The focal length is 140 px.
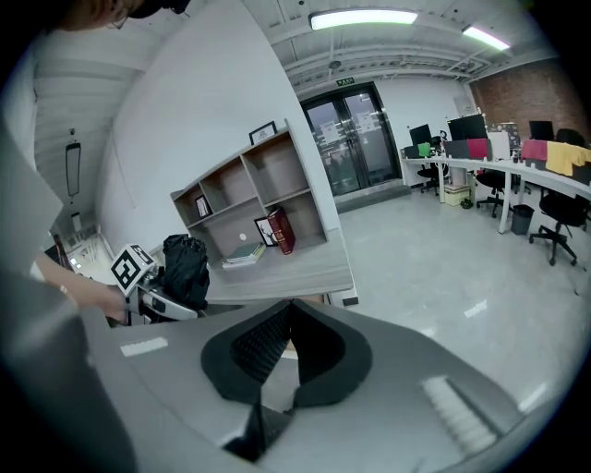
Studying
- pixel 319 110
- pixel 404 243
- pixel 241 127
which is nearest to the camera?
pixel 241 127

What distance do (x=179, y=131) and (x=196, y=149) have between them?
9.44 inches

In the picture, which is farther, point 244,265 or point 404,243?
point 404,243

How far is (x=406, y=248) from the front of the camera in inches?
53.47

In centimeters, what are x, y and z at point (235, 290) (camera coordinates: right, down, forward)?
(-28.3, 28.4, 64.3)

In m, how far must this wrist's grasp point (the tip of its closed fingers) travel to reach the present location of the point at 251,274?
0.672

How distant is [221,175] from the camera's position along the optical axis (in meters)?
0.822

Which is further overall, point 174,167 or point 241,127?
point 174,167

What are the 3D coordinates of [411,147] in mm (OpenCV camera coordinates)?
(2413, -1760, 2031)

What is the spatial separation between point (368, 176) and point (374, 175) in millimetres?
149

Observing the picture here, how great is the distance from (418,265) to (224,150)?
6.307 feet

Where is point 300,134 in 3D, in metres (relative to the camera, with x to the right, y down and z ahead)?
(0.044, -0.530, 0.646)

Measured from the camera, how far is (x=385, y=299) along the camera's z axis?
99.0cm

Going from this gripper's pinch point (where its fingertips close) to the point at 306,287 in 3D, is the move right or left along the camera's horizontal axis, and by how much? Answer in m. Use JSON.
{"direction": "right", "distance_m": 0.059}

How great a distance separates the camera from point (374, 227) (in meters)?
2.038

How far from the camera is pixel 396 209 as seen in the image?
2258 mm

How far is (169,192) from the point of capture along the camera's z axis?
0.951 m

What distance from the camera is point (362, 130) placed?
8.540 feet

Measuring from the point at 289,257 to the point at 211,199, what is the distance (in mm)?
611

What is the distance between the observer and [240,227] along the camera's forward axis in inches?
38.30

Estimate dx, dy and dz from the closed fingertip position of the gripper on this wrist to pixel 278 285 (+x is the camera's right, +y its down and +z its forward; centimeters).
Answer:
(-5.3, 16.6, 46.8)

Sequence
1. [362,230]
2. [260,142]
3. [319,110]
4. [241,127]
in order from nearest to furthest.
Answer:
1. [260,142]
2. [241,127]
3. [362,230]
4. [319,110]

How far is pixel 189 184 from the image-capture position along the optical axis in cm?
88.2

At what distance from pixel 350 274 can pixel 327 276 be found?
0.286ft

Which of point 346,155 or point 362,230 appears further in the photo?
point 346,155

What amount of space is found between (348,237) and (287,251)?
160.3 centimetres

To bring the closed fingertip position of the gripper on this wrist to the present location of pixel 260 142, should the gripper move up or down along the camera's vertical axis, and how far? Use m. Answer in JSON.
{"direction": "up", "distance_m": 0.488}
